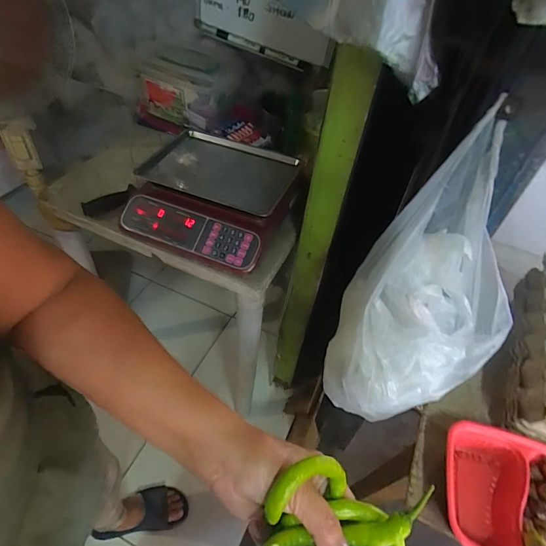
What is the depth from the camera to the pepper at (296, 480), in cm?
28.2
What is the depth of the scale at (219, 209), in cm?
86.4
